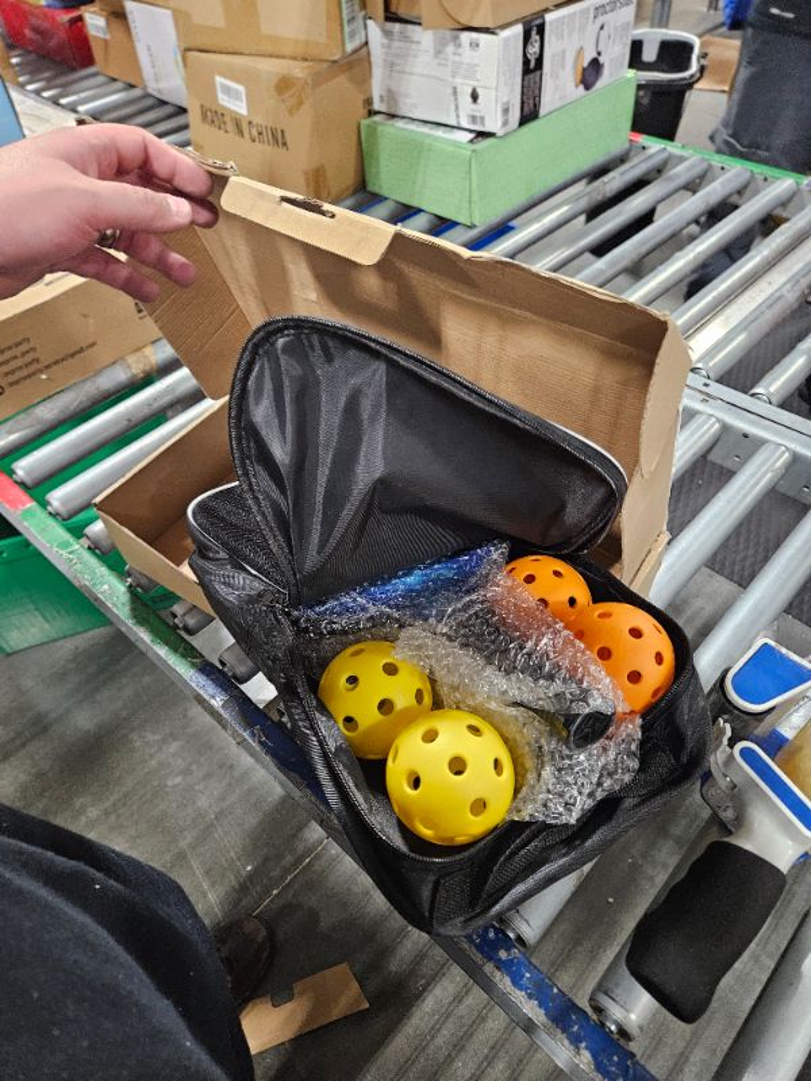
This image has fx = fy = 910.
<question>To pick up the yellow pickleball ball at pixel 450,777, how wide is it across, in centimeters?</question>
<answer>7.4 centimeters</answer>
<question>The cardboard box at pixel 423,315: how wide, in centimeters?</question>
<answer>32.8 centimeters</answer>
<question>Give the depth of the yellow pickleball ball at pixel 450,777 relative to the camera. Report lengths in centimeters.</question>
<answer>48.4 centimeters</answer>
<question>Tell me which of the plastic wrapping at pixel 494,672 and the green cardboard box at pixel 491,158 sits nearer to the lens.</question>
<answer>the plastic wrapping</answer>
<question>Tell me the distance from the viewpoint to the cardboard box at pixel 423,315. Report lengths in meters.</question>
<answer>0.594 meters</answer>
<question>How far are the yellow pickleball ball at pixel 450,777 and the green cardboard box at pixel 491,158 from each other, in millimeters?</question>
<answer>721 millimeters</answer>
